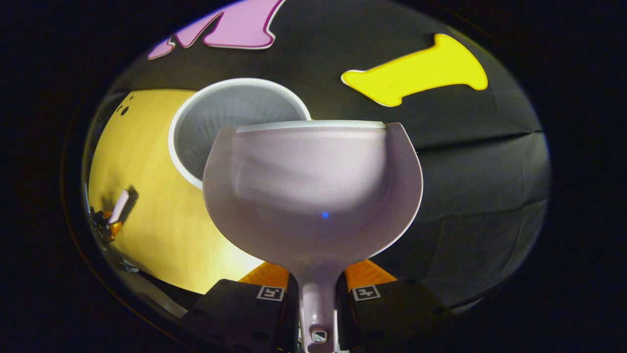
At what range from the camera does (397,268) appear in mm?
591

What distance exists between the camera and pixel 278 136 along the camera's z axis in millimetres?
159

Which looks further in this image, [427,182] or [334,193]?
[427,182]

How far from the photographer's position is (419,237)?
0.528m

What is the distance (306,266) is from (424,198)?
0.586 meters

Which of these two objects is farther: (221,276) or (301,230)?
(221,276)

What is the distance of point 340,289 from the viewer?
7.1 centimetres

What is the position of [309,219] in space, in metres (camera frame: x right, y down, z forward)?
(-0.005, 0.043, 0.147)

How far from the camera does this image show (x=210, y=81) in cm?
25.7

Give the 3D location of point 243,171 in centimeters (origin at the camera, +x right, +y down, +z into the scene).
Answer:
(-7.6, -1.1, 15.6)

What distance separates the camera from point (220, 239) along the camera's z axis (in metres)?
0.305

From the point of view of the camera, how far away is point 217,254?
0.957 ft

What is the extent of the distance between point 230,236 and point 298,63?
1.070 ft

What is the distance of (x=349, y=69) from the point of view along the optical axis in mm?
220

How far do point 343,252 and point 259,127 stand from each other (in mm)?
164

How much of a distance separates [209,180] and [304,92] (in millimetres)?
336

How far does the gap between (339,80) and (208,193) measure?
0.323 m

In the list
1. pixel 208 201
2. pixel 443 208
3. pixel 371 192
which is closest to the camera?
pixel 208 201

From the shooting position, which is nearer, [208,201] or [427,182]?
[208,201]

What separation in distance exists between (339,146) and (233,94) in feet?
0.816

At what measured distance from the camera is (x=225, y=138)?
14.6 centimetres

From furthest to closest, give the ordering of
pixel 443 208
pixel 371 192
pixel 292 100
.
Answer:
pixel 443 208, pixel 292 100, pixel 371 192

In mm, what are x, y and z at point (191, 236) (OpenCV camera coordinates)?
(-301, 154, 273)
